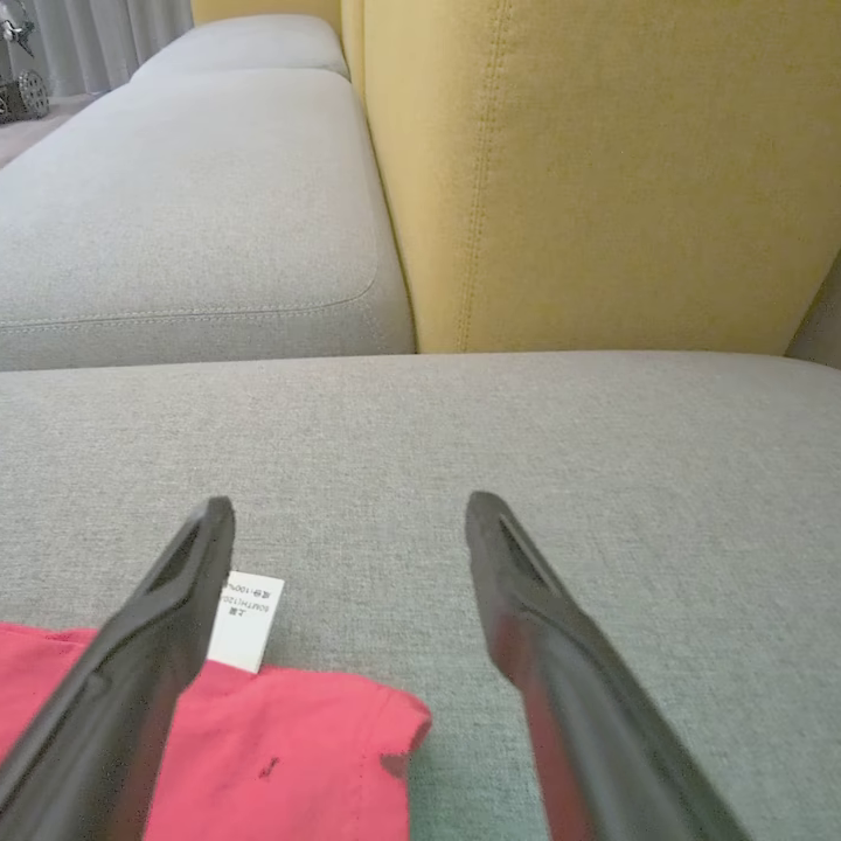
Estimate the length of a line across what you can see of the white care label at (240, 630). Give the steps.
Actual span ≈ 3.0 cm
Edges: (231, 665), (256, 575)
Span in the image = √((256 − 231)² + (665 − 575)²) = 93 px
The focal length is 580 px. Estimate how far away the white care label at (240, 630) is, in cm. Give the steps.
Distance = focal length × actual span ÷ span in the image = 580 × 3.0 ÷ 93 = 18.7 cm
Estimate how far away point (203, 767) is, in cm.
16.5
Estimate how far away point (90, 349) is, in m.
0.50
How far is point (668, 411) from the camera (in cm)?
31.2
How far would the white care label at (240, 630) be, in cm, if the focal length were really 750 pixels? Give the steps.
Distance = focal length × actual span ÷ span in the image = 750 × 3.0 ÷ 93 = 24.2 cm
